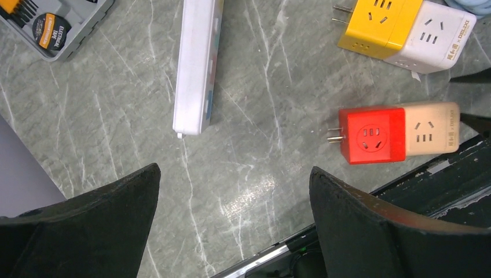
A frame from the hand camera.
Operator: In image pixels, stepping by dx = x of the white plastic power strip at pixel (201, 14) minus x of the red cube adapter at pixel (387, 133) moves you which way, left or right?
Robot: Left.
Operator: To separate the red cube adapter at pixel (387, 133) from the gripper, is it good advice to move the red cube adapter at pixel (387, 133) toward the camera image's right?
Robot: Yes.
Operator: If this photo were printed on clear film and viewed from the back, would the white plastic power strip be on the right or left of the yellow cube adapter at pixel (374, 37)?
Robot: Right.
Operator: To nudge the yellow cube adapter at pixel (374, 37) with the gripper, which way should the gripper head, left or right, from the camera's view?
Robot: Right.
